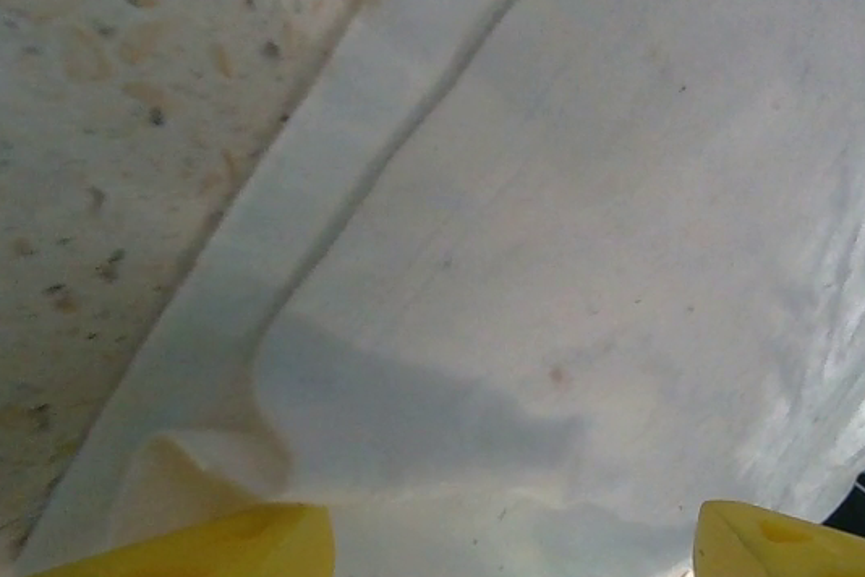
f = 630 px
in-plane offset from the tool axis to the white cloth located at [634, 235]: 2.6 centimeters to the right / 2.3 centimeters up
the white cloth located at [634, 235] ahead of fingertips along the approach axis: 6.1 centimeters
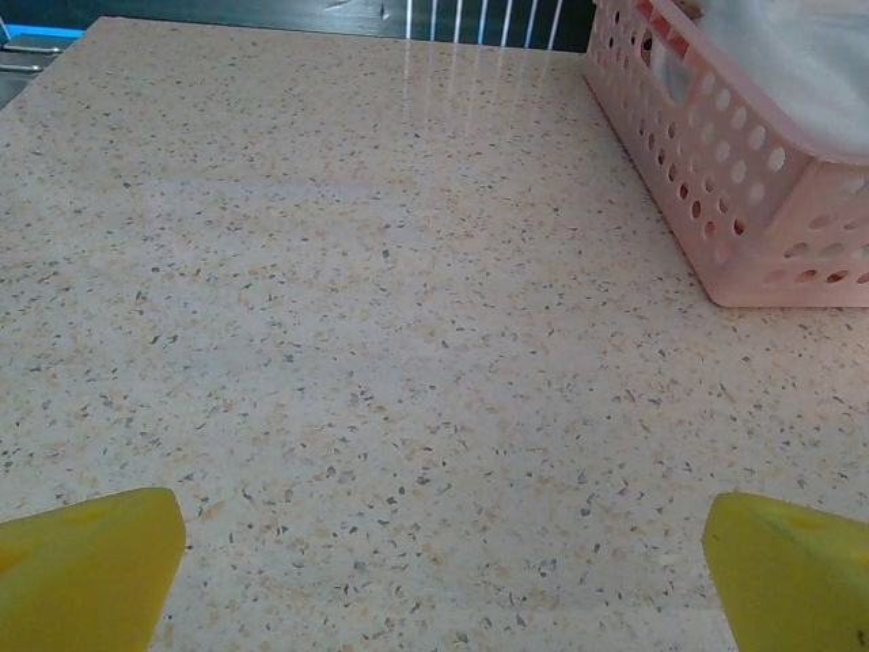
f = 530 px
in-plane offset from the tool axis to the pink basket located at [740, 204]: 11.9 centimeters to the right / 2.0 centimeters up
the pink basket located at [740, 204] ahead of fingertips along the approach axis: 14.5 centimeters
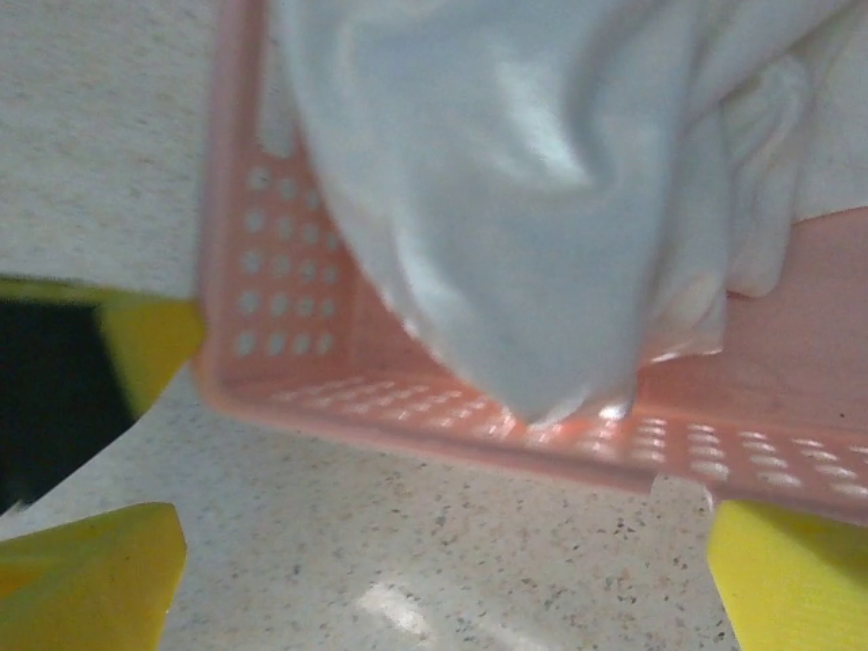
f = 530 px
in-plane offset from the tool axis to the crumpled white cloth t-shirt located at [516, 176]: 2.0 centimeters to the right / 4.6 centimeters up
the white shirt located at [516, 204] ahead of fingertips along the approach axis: 7.8 centimeters
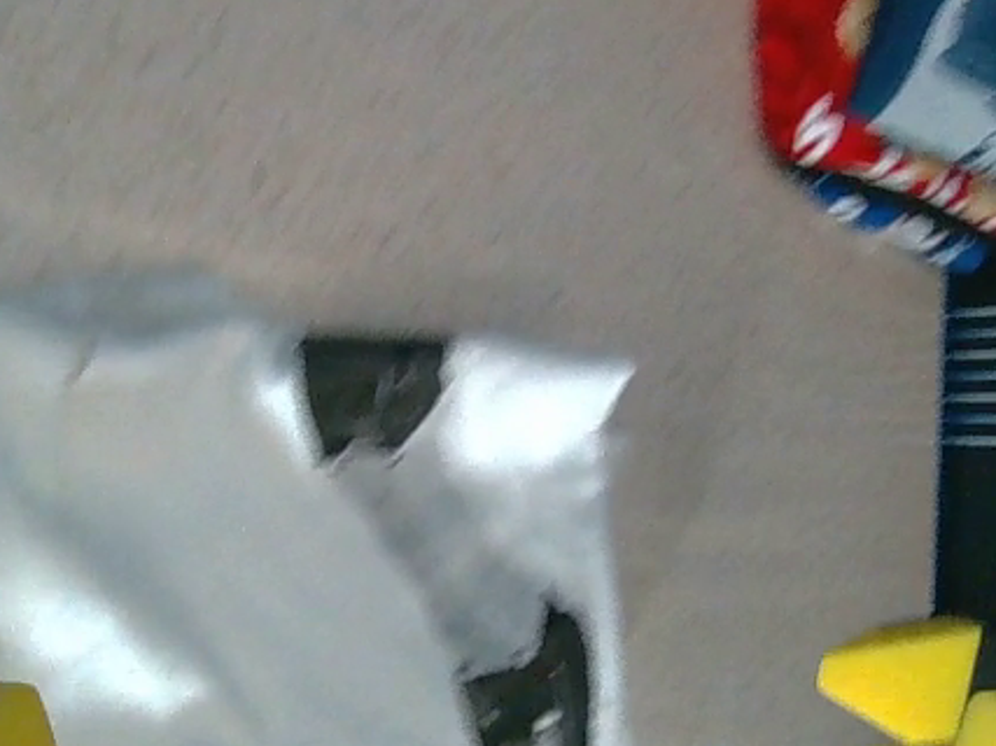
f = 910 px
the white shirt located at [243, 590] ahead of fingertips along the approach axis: 14.4 centimeters
